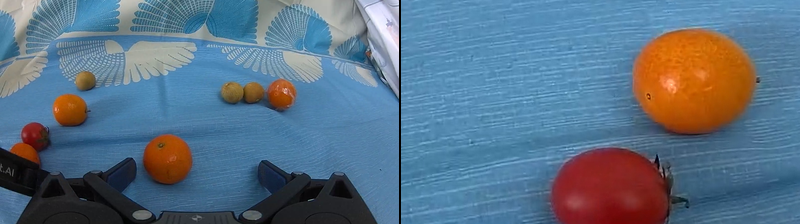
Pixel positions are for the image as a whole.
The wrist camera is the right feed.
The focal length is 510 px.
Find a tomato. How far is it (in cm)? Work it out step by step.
Position in the image: (610, 195)
Endpoints: (550, 201), (672, 193)
Apparent size = √((672 − 550)² + (201 − 193)²) = 122 px
True size ≈ 3.4 cm
Depth = focal length × true size ÷ apparent size = 510 × 3.4 ÷ 122 = 14.2 cm
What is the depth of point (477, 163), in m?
0.161
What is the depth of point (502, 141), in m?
0.164
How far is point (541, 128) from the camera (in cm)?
16.6
